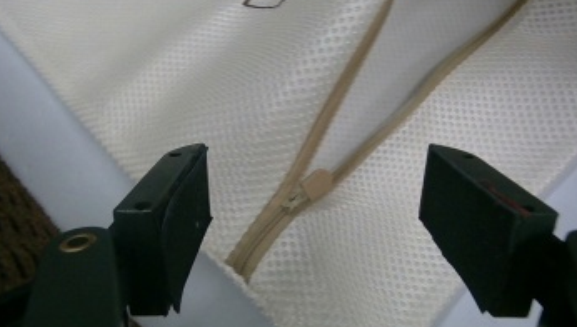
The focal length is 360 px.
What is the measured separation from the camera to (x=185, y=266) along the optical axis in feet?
0.267

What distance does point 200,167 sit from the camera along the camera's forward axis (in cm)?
9.4

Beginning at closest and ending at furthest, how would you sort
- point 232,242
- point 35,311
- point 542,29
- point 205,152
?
point 35,311 < point 205,152 < point 232,242 < point 542,29

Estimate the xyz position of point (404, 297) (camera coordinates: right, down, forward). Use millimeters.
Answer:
(58, 67, 183)

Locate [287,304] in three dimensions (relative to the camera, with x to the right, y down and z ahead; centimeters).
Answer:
(0.0, 6.4, 16.5)

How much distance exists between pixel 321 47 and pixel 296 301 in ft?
0.392

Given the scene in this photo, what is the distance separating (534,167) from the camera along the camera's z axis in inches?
7.79

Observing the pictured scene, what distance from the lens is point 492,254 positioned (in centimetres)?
7.5

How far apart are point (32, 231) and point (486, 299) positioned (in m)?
0.199

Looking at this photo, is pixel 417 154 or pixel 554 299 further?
pixel 417 154

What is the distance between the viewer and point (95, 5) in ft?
0.842

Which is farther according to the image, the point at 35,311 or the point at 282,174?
the point at 282,174

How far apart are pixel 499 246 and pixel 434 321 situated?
0.417 ft

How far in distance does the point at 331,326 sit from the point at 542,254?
11.8 cm

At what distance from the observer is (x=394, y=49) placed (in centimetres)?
22.5

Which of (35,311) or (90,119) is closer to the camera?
(35,311)

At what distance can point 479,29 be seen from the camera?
0.738 ft

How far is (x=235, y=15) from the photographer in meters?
0.233

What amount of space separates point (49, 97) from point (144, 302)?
220 mm

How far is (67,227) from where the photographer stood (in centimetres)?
20.6

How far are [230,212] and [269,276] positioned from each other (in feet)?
0.111

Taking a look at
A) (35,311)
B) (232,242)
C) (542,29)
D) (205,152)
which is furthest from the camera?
(542,29)

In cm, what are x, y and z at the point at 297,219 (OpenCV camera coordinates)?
(0.4, 2.8, 18.0)
